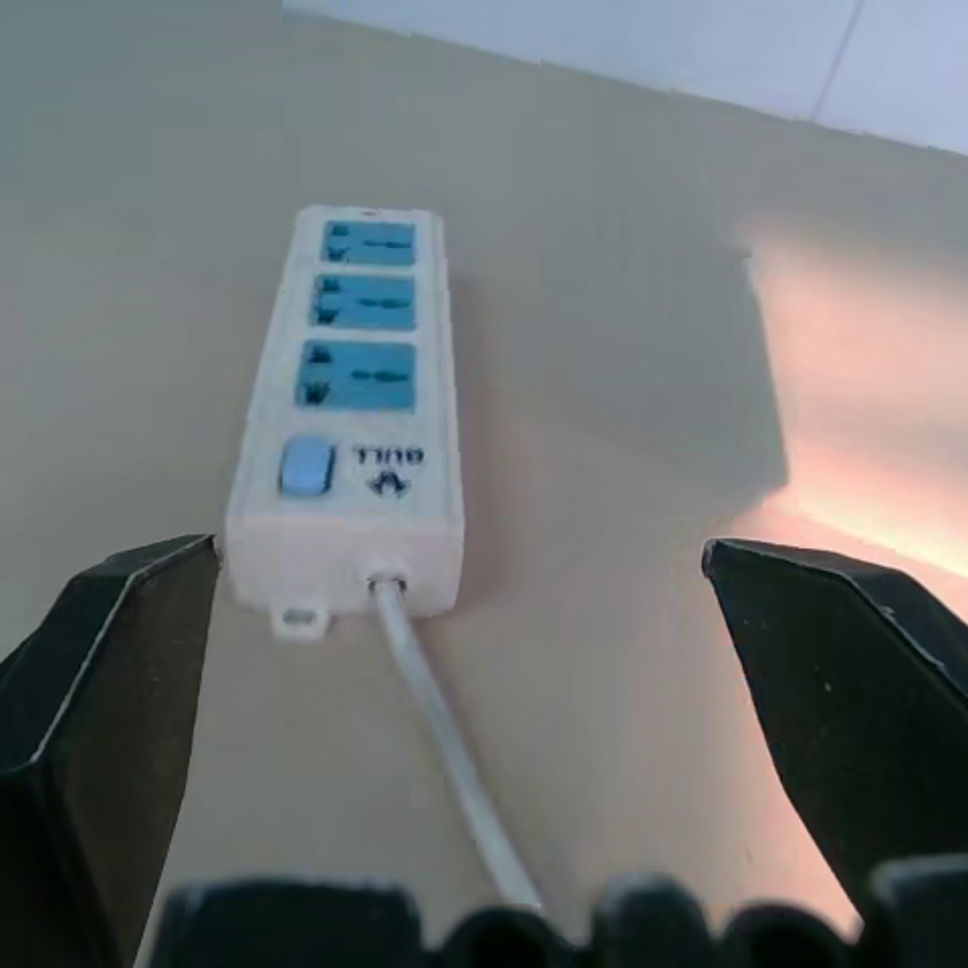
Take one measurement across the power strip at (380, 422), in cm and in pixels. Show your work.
Physical size ≈ 5.1 cm
Edges: (249, 422), (456, 422)
Size in pixels = 456 − 249 = 207 px
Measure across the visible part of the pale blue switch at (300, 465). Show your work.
Physical size ≈ 1.1 cm
Edges: (281, 465), (331, 465)
Size in pixels = 331 − 281 = 50 px
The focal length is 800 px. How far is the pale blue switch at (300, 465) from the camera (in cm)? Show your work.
Depth = focal length × physical size ÷ size in pixels = 800 × 1.1 ÷ 50 = 17.6 cm
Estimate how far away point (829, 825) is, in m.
0.08
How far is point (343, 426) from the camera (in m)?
0.19
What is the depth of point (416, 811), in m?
0.16
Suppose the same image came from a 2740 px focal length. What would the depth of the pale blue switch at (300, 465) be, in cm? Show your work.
Depth = focal length × physical size ÷ size in pixels = 2740 × 1.1 ÷ 50 = 60.3 cm
